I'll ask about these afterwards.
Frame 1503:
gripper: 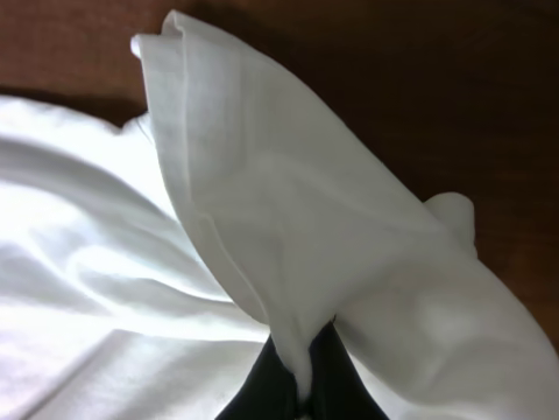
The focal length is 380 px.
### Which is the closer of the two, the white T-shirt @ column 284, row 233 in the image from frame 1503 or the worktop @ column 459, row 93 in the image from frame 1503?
the white T-shirt

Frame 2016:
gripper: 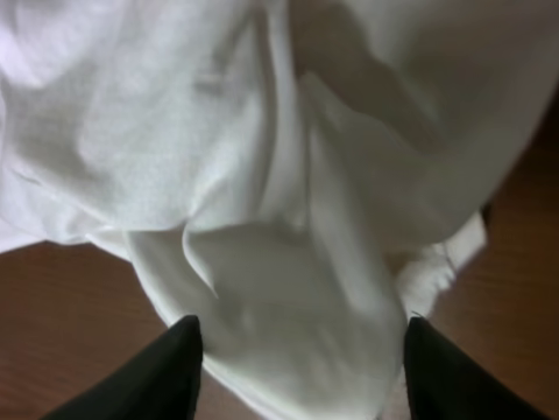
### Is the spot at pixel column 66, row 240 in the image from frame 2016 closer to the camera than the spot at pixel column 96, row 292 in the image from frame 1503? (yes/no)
no

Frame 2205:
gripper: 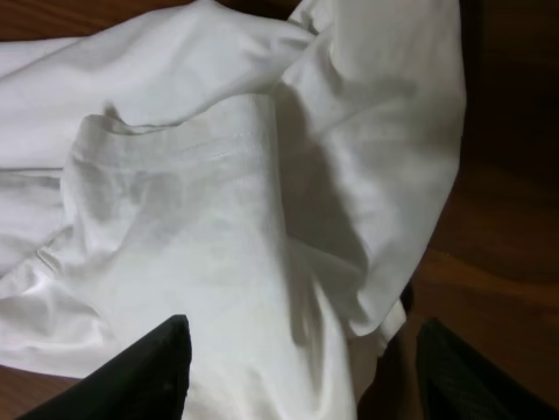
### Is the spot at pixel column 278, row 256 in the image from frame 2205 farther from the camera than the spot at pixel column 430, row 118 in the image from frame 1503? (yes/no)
no

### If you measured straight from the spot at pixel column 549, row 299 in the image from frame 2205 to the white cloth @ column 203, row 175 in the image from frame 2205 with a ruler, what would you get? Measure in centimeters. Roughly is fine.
17 centimeters

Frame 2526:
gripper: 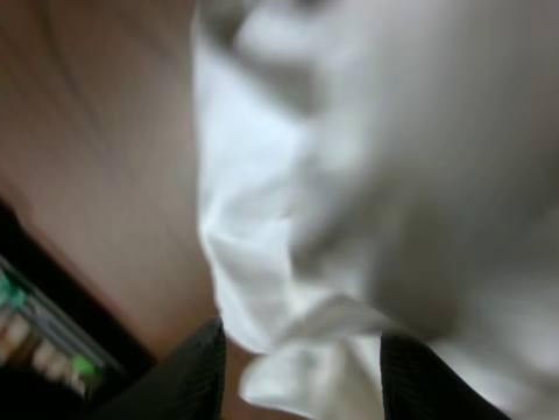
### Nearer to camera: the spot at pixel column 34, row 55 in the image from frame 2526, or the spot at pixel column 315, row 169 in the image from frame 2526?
the spot at pixel column 315, row 169 in the image from frame 2526

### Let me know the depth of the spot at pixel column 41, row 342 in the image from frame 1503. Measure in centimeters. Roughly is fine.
17 centimeters

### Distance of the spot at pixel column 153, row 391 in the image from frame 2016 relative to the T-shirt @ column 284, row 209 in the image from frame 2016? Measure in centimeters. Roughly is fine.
9 centimeters

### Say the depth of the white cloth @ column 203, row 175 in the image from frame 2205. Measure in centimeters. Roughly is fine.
15 centimeters

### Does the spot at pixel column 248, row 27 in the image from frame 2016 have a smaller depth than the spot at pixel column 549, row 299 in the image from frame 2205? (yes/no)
yes

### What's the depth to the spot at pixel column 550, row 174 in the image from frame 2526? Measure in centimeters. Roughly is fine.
13 centimeters

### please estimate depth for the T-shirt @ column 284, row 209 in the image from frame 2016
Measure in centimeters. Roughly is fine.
15 centimeters

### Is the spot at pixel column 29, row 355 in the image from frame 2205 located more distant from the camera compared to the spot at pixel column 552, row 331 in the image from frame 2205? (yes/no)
yes

